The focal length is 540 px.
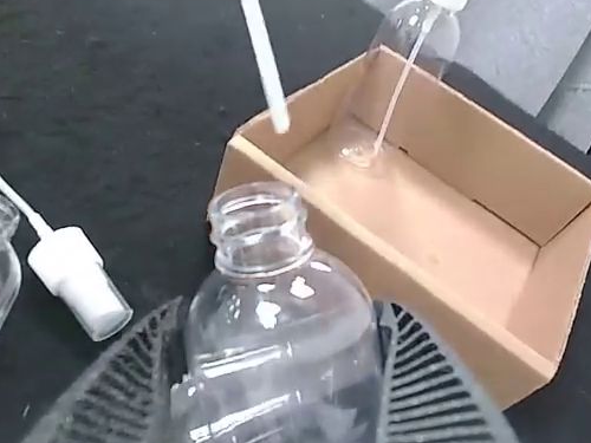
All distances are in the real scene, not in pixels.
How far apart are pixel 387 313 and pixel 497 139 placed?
212 mm

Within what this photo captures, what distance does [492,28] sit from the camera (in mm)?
628

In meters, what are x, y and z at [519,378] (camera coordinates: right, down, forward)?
(0.078, 0.055, 0.191)

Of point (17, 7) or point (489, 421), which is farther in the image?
point (17, 7)

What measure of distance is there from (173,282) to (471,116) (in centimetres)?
18.6

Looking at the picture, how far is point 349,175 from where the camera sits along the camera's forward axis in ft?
1.000

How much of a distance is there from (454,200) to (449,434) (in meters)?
0.248

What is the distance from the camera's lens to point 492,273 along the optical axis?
0.291m

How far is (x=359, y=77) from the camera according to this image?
0.308 metres

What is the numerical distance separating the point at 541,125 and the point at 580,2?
26.0 cm

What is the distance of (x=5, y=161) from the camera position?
24.5cm

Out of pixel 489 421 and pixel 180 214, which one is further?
pixel 180 214

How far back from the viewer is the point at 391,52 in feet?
0.921

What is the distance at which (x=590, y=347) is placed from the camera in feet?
0.912

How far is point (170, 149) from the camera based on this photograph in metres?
0.282

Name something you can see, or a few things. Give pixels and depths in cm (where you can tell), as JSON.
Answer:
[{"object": "clear plastic bottle", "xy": [270, 334]}, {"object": "brown cardboard box", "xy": [423, 287], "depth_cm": 19.4}]

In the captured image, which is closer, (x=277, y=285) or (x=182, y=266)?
(x=277, y=285)

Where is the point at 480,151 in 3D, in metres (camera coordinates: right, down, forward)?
(0.104, -0.039, 0.306)
